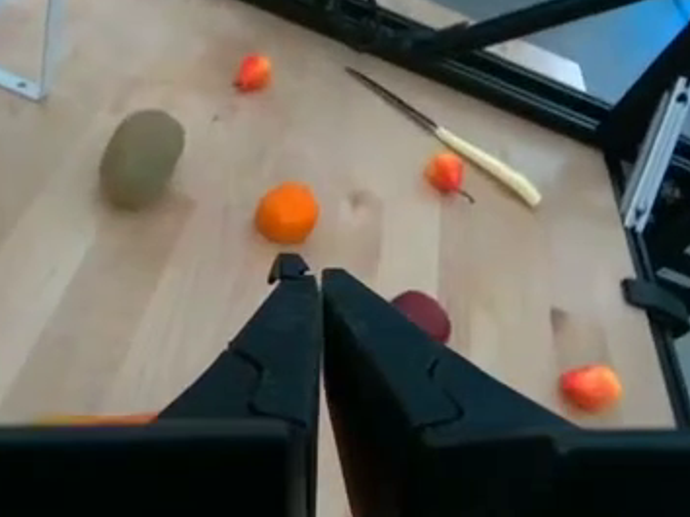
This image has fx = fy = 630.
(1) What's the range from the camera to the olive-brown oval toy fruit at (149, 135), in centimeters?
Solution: 41.7 centimeters
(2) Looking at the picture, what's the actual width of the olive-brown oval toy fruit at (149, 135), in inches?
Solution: 1.7 inches
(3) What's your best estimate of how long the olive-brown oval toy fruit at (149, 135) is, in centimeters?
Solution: 6.9 centimeters
